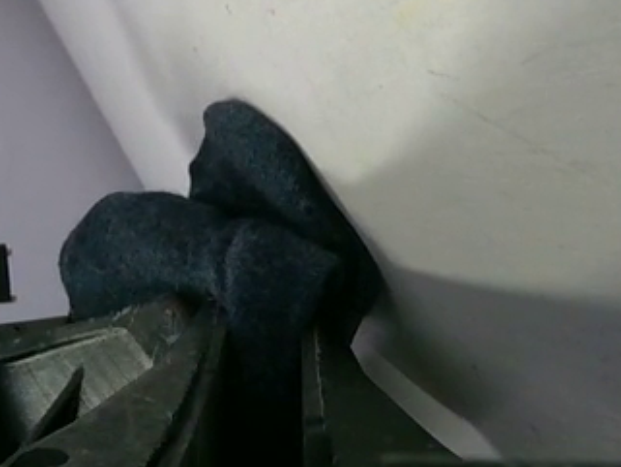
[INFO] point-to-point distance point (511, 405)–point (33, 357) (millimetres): 118
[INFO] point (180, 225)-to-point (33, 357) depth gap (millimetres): 32
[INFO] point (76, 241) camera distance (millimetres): 158
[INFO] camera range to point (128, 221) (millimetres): 153
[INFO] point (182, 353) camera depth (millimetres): 114
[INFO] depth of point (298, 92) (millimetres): 119
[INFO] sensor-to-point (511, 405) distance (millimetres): 106
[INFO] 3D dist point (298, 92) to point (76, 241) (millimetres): 66
